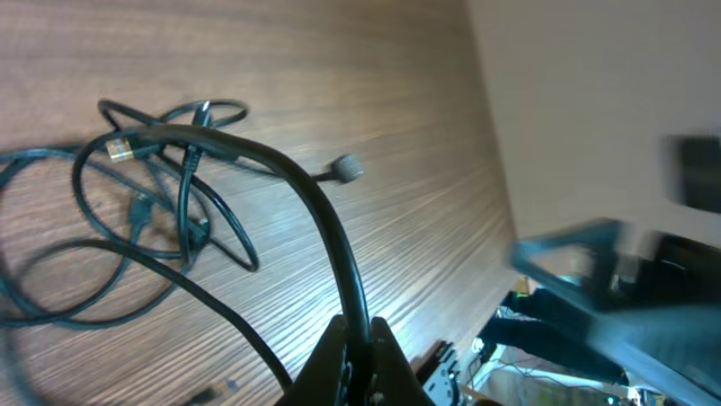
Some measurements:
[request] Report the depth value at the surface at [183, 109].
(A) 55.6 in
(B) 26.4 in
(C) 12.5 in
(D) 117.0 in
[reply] C
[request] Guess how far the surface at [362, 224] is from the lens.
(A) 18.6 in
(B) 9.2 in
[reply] A
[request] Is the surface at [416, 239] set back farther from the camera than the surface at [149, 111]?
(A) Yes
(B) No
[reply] A
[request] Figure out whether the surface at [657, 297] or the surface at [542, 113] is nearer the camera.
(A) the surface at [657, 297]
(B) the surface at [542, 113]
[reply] A
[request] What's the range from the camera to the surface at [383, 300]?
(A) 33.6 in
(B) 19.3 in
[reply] B
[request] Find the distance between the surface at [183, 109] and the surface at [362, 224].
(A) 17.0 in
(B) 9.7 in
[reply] B
